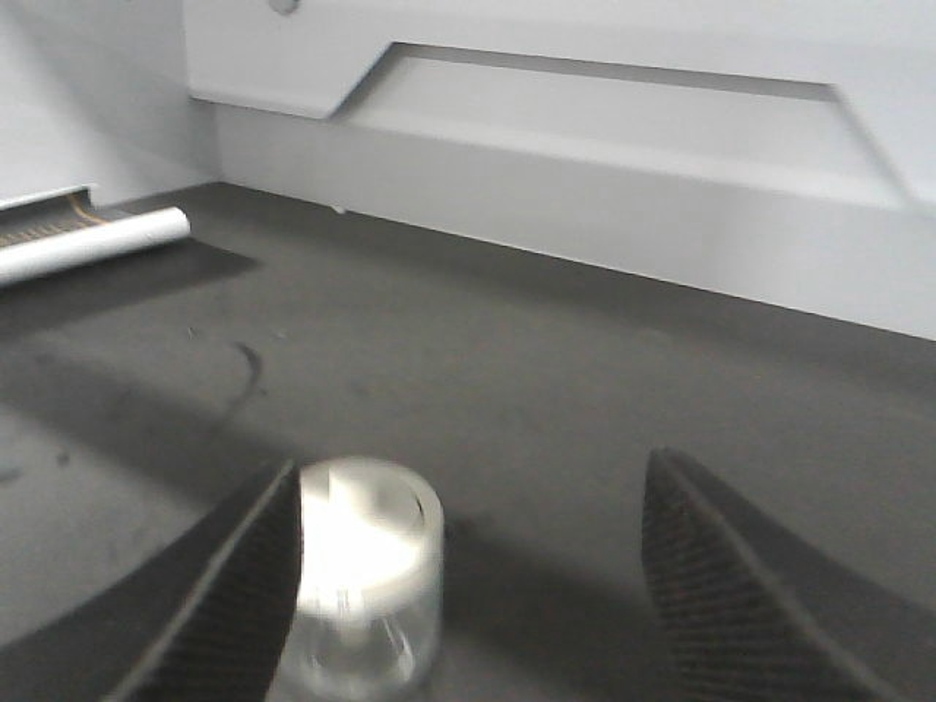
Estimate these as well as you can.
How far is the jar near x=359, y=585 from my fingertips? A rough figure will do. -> Something like 8 inches.
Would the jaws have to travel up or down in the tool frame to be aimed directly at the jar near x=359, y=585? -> Go down.
